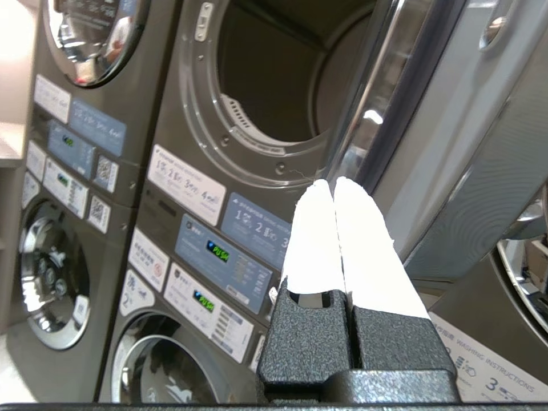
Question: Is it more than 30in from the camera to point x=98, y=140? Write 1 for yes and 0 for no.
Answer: 1

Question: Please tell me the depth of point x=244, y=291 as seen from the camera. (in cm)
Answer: ~79.8cm

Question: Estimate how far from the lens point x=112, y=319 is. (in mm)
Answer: ~1243mm

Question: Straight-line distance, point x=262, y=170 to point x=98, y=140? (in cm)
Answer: ~61.9cm

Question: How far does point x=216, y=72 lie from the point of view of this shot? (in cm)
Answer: ~87.0cm

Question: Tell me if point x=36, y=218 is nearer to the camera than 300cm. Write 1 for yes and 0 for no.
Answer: 1

